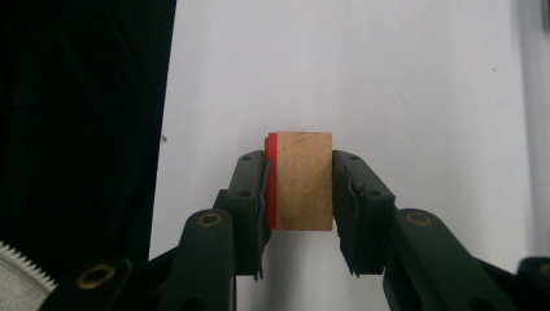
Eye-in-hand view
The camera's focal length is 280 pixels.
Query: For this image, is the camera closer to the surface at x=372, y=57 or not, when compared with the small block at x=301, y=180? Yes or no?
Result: no
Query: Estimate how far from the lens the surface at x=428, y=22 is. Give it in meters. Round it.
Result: 0.14
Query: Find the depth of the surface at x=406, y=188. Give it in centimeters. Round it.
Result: 13
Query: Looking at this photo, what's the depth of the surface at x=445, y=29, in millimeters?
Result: 137
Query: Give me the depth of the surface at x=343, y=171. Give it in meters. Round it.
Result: 0.08
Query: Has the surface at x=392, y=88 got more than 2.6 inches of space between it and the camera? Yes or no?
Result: yes
